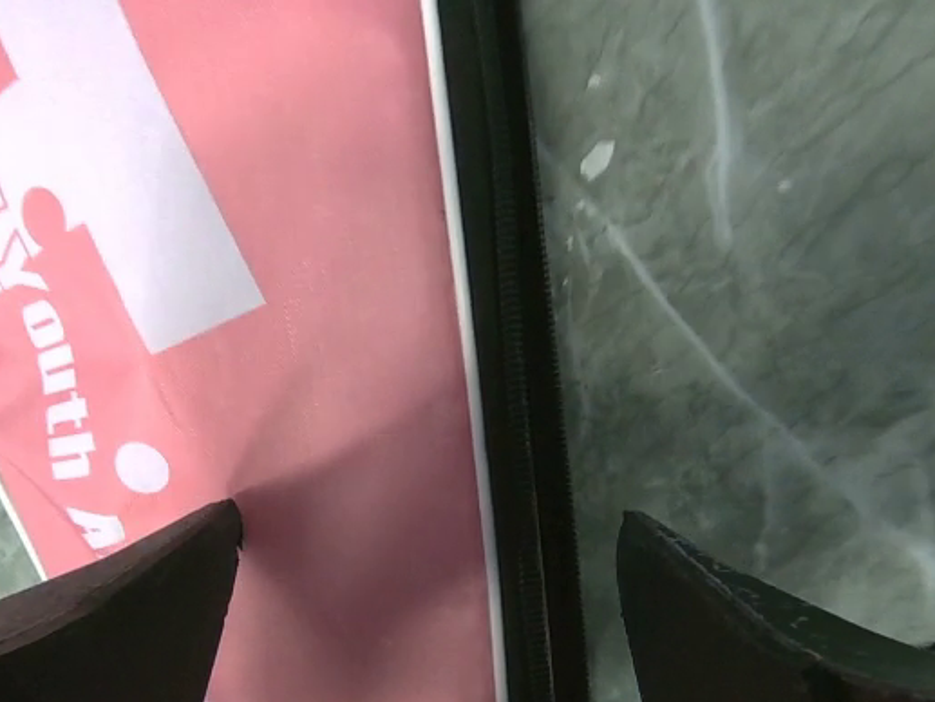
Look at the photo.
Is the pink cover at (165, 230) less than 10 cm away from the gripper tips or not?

yes

